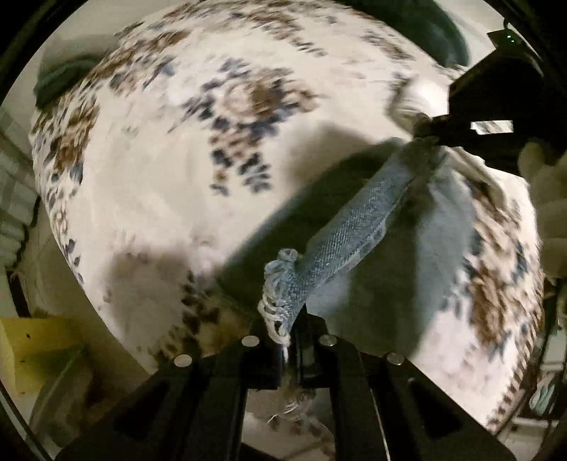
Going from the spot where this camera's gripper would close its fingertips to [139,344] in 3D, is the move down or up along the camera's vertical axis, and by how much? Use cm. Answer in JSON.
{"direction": "down", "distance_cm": 8.9}

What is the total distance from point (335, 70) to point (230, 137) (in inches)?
11.38

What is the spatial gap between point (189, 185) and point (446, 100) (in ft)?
1.638

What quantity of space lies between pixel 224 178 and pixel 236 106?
140mm

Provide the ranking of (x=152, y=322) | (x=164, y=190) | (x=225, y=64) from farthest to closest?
(x=225, y=64)
(x=164, y=190)
(x=152, y=322)

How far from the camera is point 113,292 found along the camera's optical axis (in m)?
0.201

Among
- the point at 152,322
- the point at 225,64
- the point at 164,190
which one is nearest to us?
the point at 152,322

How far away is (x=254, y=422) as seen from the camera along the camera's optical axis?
0.192 meters

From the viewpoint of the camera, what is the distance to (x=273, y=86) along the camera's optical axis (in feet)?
1.034

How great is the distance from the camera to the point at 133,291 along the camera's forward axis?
0.206 metres

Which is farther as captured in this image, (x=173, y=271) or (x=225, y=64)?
(x=225, y=64)

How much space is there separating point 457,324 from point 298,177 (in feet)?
1.108

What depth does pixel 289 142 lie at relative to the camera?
28.6 cm

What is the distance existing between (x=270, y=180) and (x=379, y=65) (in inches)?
18.39

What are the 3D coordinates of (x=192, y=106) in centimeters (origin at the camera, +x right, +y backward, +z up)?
(-15.3, -28.7, 22.2)

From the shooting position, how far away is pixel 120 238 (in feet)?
0.724

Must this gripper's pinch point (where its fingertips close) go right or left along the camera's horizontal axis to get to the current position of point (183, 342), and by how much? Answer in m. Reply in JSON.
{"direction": "left", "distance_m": 0.113}

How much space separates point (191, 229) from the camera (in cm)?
24.0

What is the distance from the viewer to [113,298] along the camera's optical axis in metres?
0.199

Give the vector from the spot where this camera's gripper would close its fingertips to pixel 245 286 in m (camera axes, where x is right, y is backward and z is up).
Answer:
(-0.041, -0.089, -0.014)

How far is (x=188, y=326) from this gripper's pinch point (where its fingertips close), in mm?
144

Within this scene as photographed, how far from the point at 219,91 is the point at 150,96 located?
0.142 m

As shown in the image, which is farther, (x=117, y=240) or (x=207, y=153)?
(x=207, y=153)

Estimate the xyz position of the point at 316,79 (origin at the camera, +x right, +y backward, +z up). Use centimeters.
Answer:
(6.2, -33.1, 31.0)

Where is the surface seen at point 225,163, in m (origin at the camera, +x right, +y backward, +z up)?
(-0.079, -0.267, 0.101)

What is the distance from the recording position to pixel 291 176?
27.2 centimetres

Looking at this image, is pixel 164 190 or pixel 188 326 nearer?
pixel 188 326
